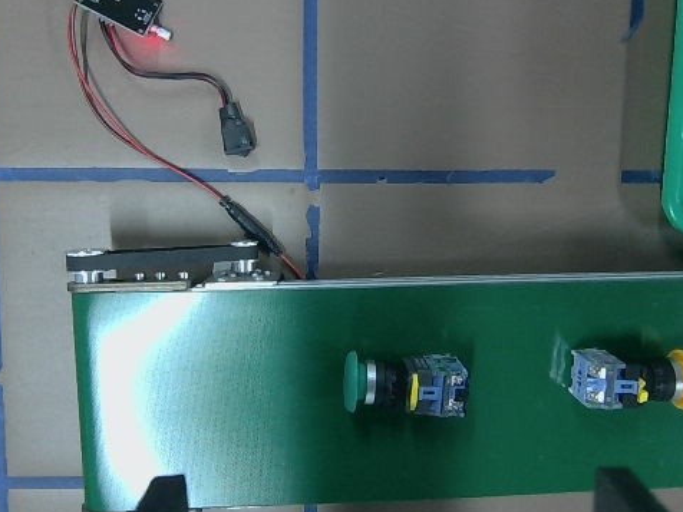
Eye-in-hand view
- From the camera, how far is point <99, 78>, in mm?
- approx. 483 mm
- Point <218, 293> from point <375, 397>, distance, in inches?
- approx. 4.8 in
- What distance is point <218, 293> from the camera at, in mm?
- approx. 431 mm
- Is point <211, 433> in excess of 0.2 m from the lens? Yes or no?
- yes
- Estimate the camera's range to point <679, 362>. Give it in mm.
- approx. 442 mm
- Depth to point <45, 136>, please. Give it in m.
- approx. 0.486 m
